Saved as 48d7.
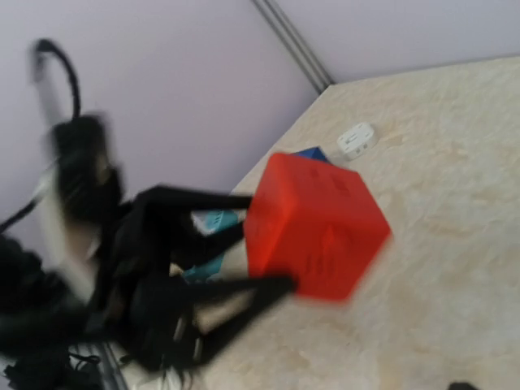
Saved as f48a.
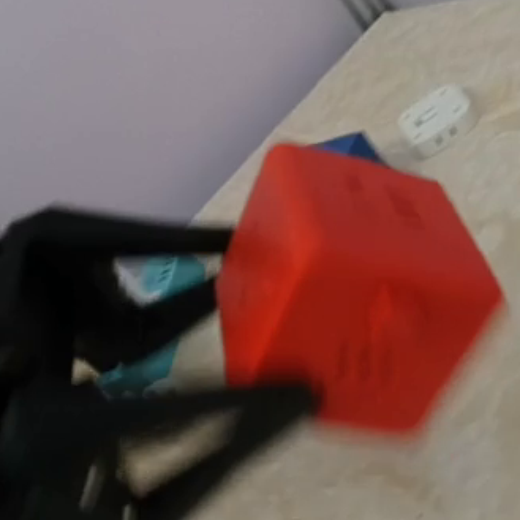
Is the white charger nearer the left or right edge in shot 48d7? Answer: right
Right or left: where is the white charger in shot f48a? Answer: right
